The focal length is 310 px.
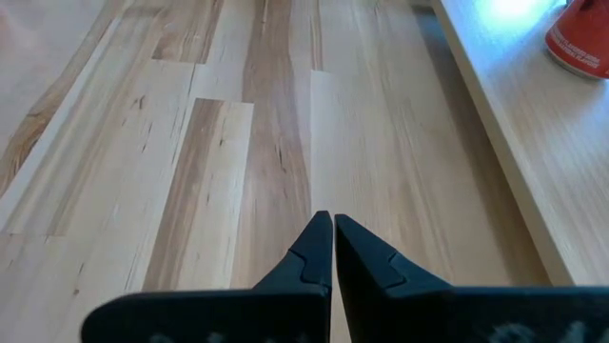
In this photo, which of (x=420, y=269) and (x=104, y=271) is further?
(x=104, y=271)

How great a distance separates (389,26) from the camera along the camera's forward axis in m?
0.330

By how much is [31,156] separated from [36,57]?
9.8 centimetres

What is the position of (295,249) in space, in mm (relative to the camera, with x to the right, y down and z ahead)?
(-4, 18, 74)

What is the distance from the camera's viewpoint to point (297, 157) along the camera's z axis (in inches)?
8.55

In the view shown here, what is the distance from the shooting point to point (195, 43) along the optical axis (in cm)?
27.0

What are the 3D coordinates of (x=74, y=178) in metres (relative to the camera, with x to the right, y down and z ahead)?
(-0.143, 0.004, 0.185)

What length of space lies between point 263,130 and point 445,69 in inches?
7.71

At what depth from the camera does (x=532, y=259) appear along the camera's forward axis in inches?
7.78

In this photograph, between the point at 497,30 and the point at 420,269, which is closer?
the point at 420,269

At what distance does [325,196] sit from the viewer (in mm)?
203

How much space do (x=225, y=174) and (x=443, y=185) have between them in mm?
153

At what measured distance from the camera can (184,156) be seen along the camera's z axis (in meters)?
0.205

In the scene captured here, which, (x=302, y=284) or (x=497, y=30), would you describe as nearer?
(x=302, y=284)

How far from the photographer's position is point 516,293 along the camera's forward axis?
3.5 centimetres

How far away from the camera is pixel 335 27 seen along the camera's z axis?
1.032 feet

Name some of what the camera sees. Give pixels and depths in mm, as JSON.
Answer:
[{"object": "slatted wooden table", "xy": [190, 143], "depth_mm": 211}]

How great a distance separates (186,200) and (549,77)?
282 millimetres
